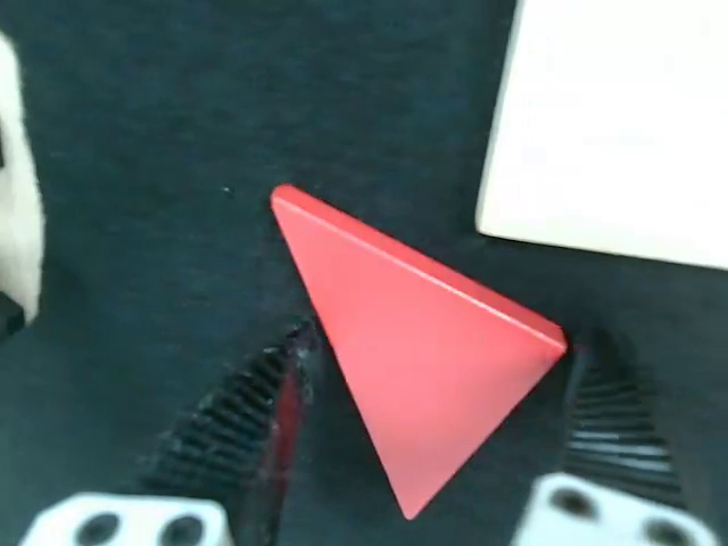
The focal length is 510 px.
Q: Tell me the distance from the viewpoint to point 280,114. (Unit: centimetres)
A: 10.5 centimetres
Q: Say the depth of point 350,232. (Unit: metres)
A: 0.110 metres
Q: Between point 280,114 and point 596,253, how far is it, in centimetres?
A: 7.1 centimetres
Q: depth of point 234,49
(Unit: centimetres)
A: 10.1 centimetres
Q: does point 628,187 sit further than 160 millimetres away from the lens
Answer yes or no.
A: no
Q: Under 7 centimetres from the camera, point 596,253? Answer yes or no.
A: no
